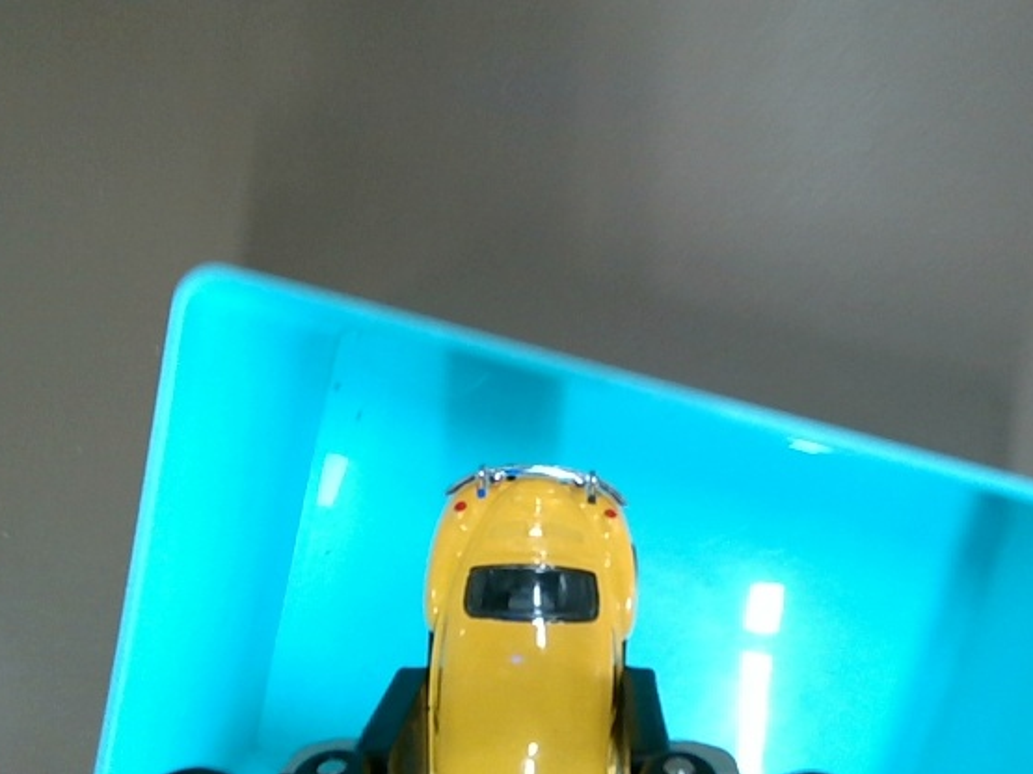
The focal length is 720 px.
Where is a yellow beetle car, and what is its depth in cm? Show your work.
Pixel: (531, 577)
Edges: (429, 676), (619, 686)
Apparent size = sqrt((619 - 429)^2 + (686 - 676)^2) = 190 px
True size: about 3.9 cm
Distance = focal length * true size / apparent size = 720 * 3.9 / 190 = 14.8 cm
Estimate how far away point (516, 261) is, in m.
0.309
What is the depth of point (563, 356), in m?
0.313
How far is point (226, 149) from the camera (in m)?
0.316
